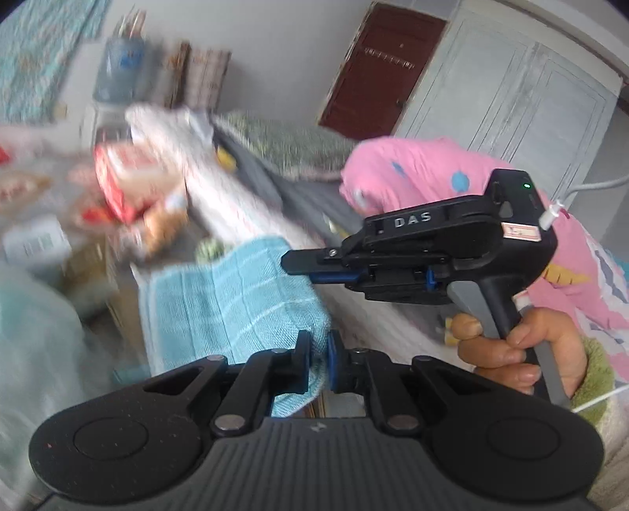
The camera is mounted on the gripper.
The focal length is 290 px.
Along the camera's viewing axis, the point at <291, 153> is 0.59 m out.
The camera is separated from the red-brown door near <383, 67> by 2.09 m.
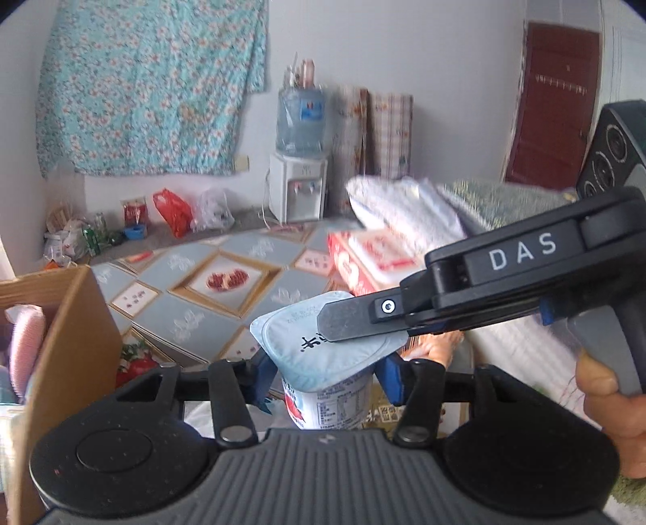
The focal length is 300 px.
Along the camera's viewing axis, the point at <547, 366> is 0.26 m out.
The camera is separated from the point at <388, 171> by 1.71 m.
